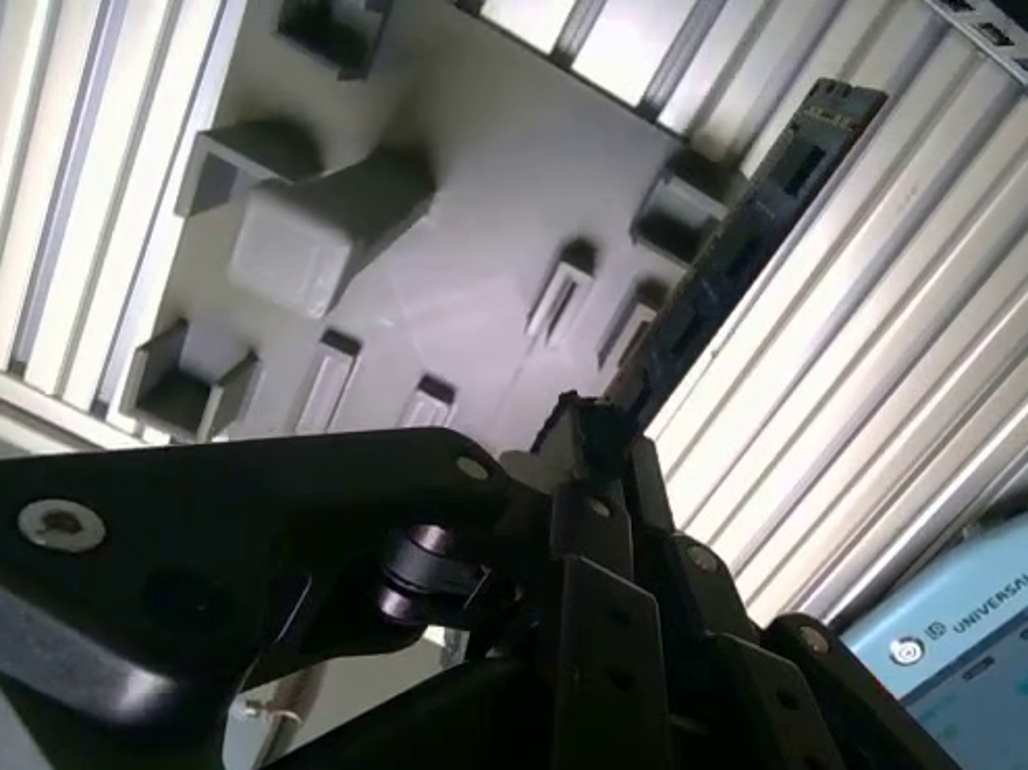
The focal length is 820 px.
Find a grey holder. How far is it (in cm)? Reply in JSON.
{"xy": [237, 156], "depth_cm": 29.7}
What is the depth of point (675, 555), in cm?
12.4
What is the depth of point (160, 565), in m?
0.071
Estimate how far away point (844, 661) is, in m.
0.115
